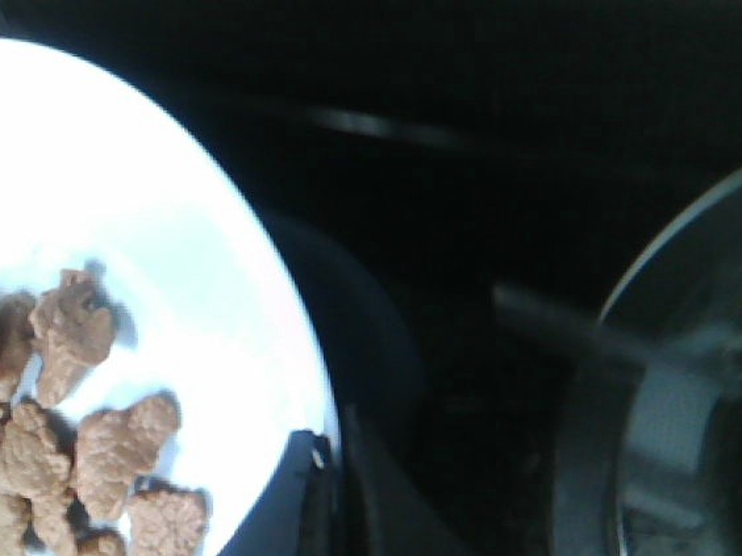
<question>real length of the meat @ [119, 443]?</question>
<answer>2.9 centimeters</answer>
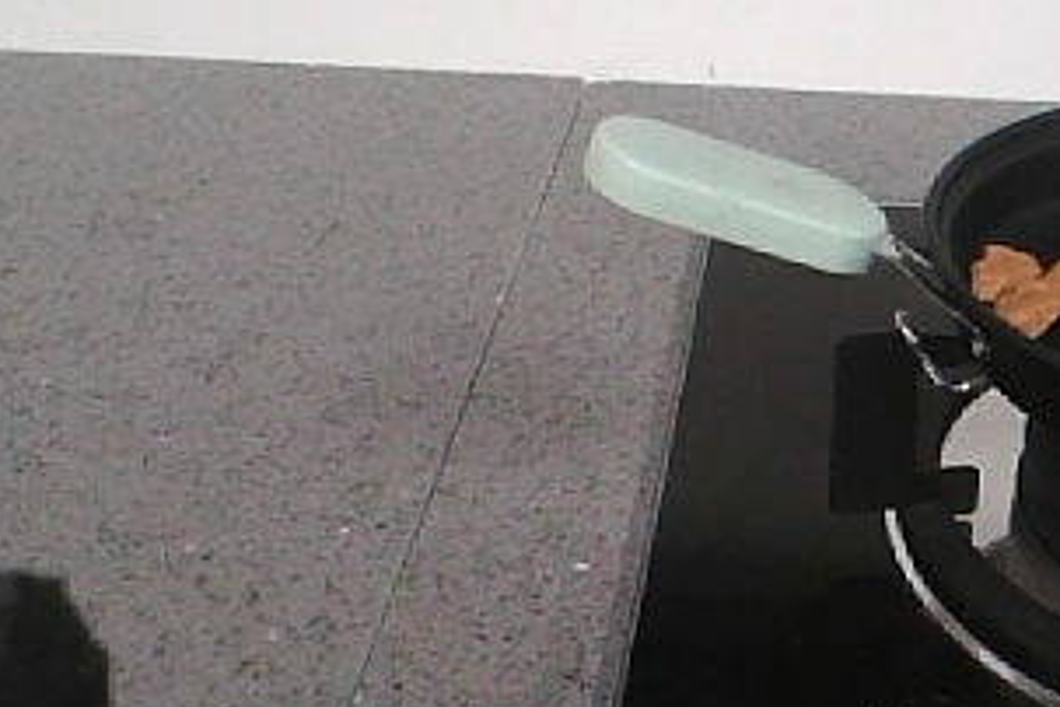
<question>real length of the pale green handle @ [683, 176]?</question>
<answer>6.5 centimeters</answer>
